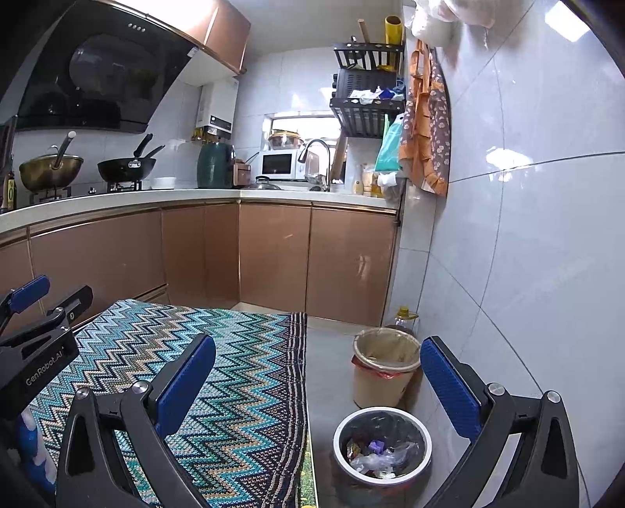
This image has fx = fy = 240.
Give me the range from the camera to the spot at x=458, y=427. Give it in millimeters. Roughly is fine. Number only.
66
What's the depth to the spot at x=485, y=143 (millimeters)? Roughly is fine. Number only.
419
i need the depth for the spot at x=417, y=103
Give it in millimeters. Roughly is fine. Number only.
740
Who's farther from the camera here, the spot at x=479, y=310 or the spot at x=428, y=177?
spot at x=428, y=177
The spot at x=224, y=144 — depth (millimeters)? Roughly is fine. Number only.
1291
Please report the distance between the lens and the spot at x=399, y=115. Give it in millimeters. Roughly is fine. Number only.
911
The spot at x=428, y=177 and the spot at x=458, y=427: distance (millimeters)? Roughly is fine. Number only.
910
